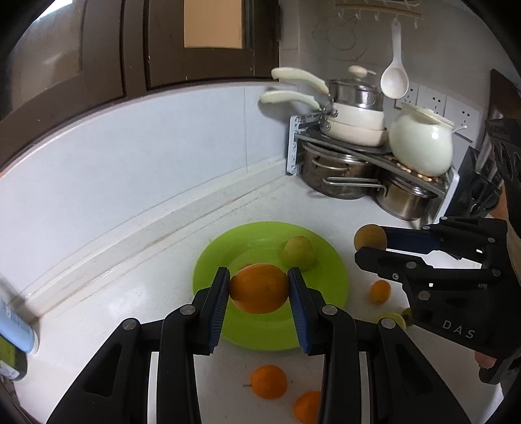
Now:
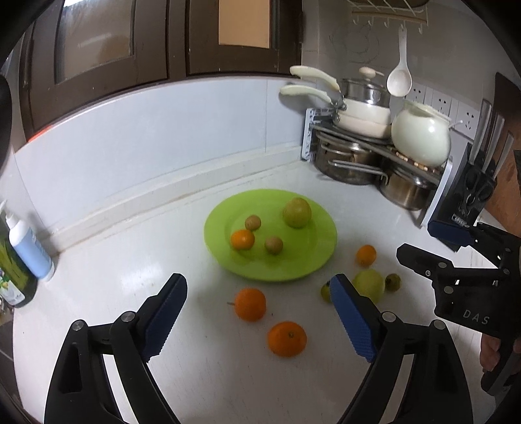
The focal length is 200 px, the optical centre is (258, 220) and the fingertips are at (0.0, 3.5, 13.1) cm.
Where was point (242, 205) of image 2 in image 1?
[232, 248]
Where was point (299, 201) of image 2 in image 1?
[300, 241]
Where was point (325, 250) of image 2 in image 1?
[337, 297]
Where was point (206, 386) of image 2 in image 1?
out of view
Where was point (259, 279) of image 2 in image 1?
[273, 350]
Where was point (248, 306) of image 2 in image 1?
[267, 382]
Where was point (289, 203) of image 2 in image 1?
[289, 244]
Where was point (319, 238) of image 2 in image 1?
[328, 281]
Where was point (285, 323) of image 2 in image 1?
[312, 393]
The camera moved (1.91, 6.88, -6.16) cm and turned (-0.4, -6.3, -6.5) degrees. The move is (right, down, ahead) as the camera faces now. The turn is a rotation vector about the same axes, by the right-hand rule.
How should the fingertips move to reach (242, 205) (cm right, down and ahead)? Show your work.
Match in image 1: (232, 248)
Lens distortion: small
Without the rotation = (232, 248) rotated by (0.4, 6.3, 6.5) degrees = (251, 244)
Parallax in y = 244 - 205 = 39 px
Pixels from centre = 244 - 220 = 24 px
Depth = (focal length · move down - pixels from centre · move ahead) / parallax = (200 · 6.88 - 24 · (-6.16)) / 39 = (1376 - (-147.84)) / 39 = 1523.84 / 39 = 39.1 cm
Right of the camera = (x - centre x) · depth / focal length = (242 - 258) · 39.1 / 200 = -3.1 cm
Down from the camera = (y - centre y) · depth / focal length = (205 - 220) · 39.1 / 200 = -2.9 cm
Offset = (right, down, depth) - fingertips = (-3.1, -2.9, 39.1) - (0.0, 3.5, 13.1) = (-3.1, -6.4, 26.0) cm
Between the fingers? no
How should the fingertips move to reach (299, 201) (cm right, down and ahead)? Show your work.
Match in image 1: (300, 241)
Lens distortion: small
Without the rotation = (300, 241) rotated by (0.4, 6.3, 6.5) degrees = (321, 246)
Parallax in y = 246 - 201 = 45 px
Pixels from centre = 246 - 220 = 26 px
Depth = (focal length · move down - pixels from centre · move ahead) / parallax = (200 · 6.88 - 26 · (-6.16)) / 45 = (1376 - (-160.16)) / 45 = 1536.16 / 45 = 34.1 cm
Right of the camera = (x - centre x) · depth / focal length = (299 - 258) · 34.1 / 200 = 7.0 cm
Down from the camera = (y - centre y) · depth / focal length = (201 - 220) · 34.1 / 200 = -3.2 cm
Offset = (right, down, depth) - fingertips = (7.0, -3.2, 34.1) - (0.0, 3.5, 13.1) = (7.0, -6.7, 21.0) cm
Between the fingers? no
